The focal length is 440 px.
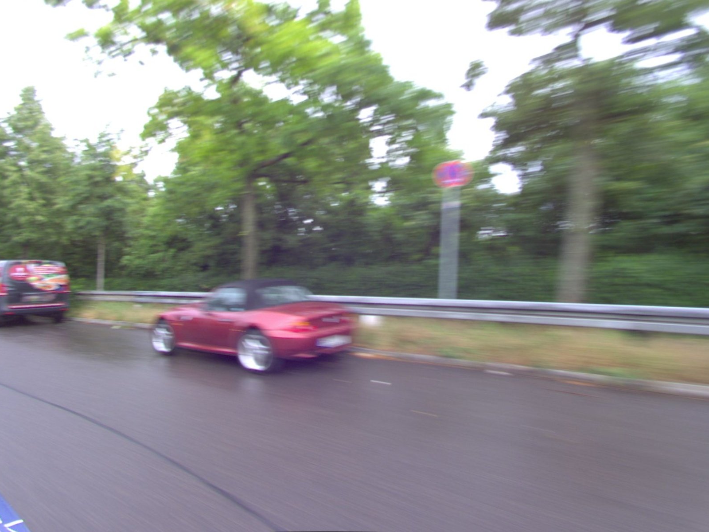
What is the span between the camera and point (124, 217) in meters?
14.6

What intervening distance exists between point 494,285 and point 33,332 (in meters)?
11.8

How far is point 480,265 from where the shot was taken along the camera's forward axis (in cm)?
1089

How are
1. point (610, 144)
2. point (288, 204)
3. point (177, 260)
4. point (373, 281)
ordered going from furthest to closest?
1. point (177, 260)
2. point (288, 204)
3. point (373, 281)
4. point (610, 144)

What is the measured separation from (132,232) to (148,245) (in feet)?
15.3

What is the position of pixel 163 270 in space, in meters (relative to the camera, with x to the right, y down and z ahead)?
(-8.24, 0.20, 18.63)

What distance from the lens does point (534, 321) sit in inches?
253

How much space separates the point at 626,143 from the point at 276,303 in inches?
220

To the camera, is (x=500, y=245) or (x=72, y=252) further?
(x=72, y=252)

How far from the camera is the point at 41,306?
1247 centimetres

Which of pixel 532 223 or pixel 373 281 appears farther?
pixel 373 281

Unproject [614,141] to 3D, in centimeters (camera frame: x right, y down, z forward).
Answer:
(399, -186, 705)

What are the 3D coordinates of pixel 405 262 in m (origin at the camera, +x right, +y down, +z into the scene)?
(1.34, -0.10, 11.76)

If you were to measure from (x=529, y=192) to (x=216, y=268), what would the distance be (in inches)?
505

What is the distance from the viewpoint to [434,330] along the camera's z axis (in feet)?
22.8

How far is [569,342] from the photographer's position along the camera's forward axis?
6013 mm

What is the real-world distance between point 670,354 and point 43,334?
12.6 m

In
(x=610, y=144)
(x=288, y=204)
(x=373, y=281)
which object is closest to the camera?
(x=610, y=144)

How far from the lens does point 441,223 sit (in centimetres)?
1151

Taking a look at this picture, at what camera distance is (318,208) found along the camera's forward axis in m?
15.0

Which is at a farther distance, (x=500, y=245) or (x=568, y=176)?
(x=500, y=245)

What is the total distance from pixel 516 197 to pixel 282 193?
880 centimetres

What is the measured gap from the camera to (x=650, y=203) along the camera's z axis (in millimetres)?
9965
